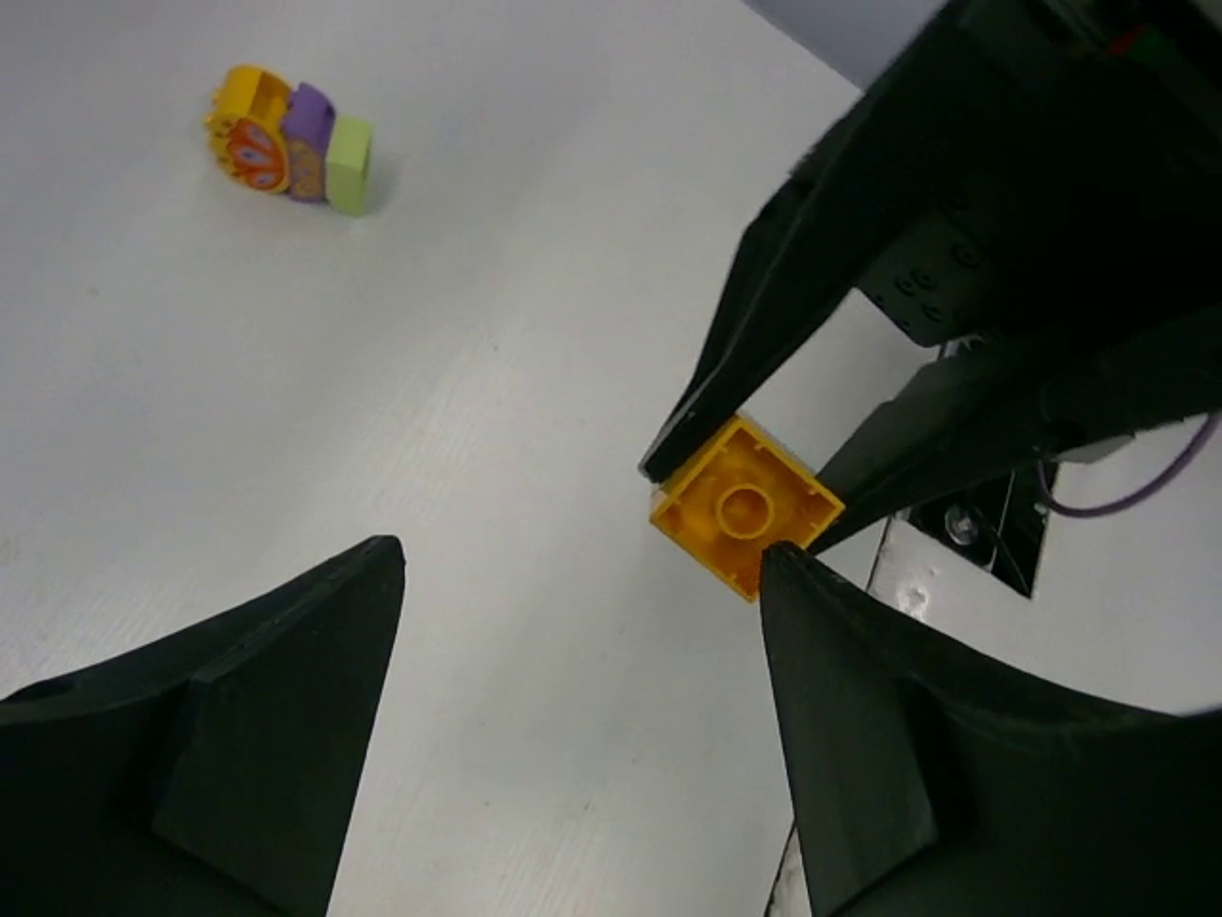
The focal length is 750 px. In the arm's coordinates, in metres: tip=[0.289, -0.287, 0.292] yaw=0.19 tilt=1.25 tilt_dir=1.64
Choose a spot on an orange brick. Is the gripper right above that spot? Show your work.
Orange brick: pixel (745, 507)
Where the gripper would land: (417, 664)
Gap right in the picture ≈ 0.043 m
Gap up in the picture ≈ 0.016 m
Picture right, in the arm's axes = (cos(yaw), sin(yaw)) = (cos(0.19), sin(0.19)) = (0.982, 0.189)
Picture up, in the arm's axes = (-sin(yaw), cos(yaw)) = (-0.189, 0.982)
Move = gap right × picture right + gap up × picture up = 0.043 × (0.982, 0.189) + 0.016 × (-0.189, 0.982) = (0.039, 0.024) m
New position = tip + move = (0.289, -0.287) + (0.039, 0.024) = (0.328, -0.263) m
Length of the move = √(0.039² + 0.024²) = 0.046 m
Lined up (within 0.02 m)? 0.046 ≥ 0.02, so no
